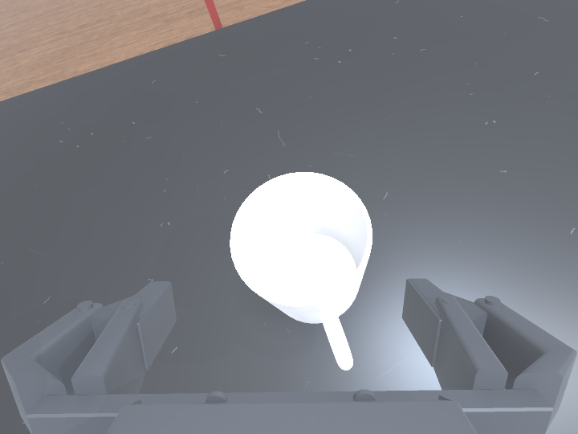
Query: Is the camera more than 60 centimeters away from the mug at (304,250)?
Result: no
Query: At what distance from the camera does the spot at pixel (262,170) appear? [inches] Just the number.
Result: 13
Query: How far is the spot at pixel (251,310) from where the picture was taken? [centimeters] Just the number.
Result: 27
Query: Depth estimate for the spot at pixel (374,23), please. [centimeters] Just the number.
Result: 41
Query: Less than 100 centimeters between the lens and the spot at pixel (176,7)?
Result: no
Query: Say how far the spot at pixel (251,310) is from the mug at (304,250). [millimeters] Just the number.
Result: 74
